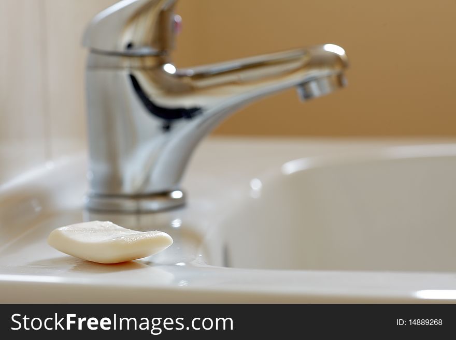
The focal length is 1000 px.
Of the faucet base at (136, 202) and the soap on sink ledge at (108, 241), the camera is farther from the faucet base.
The true length of the faucet base at (136, 202), not its pixel size, is 5.2 cm.
The length of the soap on sink ledge at (108, 241) is about 5.1 cm.
The straight-line distance between the faucet base at (136, 202) and the soap on sink ledge at (108, 241) is 11.6 cm.
